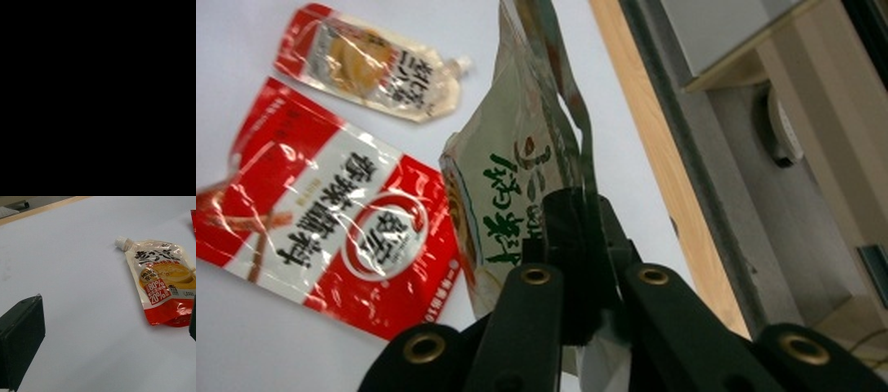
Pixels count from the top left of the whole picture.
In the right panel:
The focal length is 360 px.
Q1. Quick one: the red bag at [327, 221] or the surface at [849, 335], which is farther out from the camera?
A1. The surface at [849, 335]

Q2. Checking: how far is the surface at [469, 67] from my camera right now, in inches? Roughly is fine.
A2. ~16 in

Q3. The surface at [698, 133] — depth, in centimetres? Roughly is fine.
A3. ~151 cm

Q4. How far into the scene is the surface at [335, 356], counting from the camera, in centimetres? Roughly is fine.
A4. ~28 cm

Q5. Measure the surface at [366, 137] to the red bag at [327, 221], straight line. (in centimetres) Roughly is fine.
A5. ~9 cm

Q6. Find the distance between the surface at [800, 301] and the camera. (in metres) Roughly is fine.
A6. ~1.48 m

